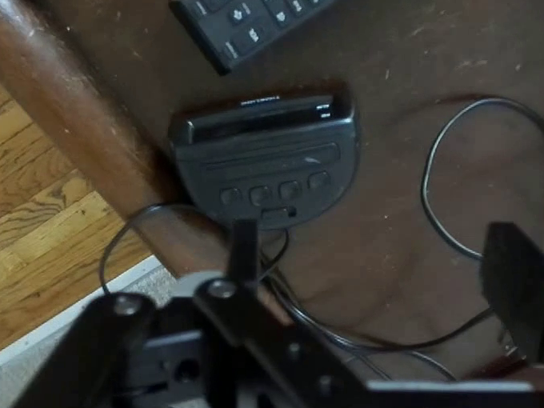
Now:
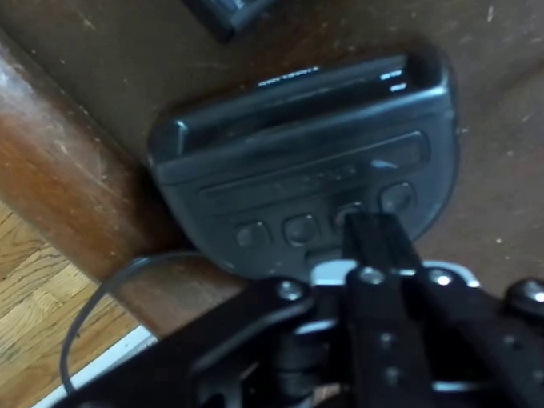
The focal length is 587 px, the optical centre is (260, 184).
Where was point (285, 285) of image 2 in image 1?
on the gripper
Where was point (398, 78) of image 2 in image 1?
[326, 109]
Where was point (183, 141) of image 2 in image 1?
[192, 134]
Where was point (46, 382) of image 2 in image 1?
[3, 336]
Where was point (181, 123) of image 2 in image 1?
[190, 123]
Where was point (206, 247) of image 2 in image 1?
[200, 202]
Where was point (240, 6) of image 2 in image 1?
[235, 57]
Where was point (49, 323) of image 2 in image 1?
[11, 281]
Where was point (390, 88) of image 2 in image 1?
[321, 115]
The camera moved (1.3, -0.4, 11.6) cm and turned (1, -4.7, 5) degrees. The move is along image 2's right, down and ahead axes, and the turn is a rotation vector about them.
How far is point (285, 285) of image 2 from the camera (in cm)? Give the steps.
In image 1: it moves with the camera, so can't triangulate
Estimated depth ≈ 11.9 cm
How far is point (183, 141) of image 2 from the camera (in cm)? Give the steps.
In image 1: (192, 134)
Lens distortion: small
With the camera's turn undone = (192, 134) rotated by (-1, 4.7, -5) degrees = (237, 149)
Parallax in x = 237 − 183 = 54 px
Pixels from centre = 237 − 260 = -23 px
Depth = (focal length × move right − pixels from centre × move ahead) / parallax = (587 × 1.3 − (-23) × 11.6) / 54 = (763.1 − (-266.8)) / 54 = 1029.9 / 54 = 19.1 cm
